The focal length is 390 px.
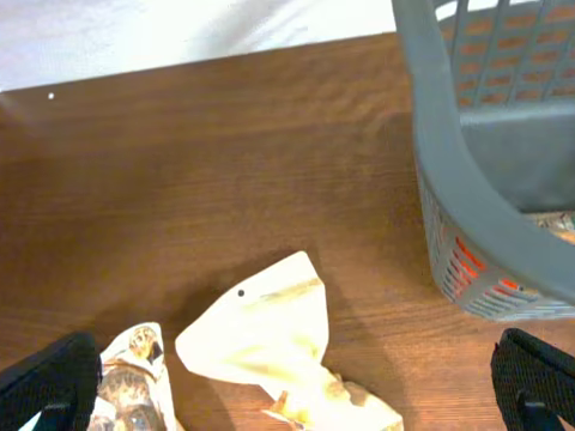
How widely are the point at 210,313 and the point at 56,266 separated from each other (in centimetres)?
24.4

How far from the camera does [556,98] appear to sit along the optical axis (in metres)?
0.41

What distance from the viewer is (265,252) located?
0.44m

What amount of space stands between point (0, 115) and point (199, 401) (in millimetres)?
556

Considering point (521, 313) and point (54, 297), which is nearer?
point (521, 313)

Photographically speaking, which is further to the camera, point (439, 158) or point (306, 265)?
point (306, 265)

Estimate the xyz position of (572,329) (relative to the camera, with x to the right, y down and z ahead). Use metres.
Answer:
(0.265, 0.107, 0.346)

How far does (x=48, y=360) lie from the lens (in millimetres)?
78

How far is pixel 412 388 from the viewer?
35.4 centimetres

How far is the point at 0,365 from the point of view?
446 mm

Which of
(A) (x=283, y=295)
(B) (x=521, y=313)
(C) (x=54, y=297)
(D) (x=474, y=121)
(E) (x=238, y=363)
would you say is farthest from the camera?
(C) (x=54, y=297)

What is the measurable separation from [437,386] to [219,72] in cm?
49.4

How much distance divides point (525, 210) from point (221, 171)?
0.35m

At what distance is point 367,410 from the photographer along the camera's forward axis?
318 millimetres

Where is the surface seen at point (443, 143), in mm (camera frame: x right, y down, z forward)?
(59, -27, 143)

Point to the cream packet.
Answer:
[270, 335]

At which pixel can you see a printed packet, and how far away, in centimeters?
(133, 371), 36.5 centimeters

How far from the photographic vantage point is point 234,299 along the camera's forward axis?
385mm

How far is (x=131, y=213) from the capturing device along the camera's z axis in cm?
50.0
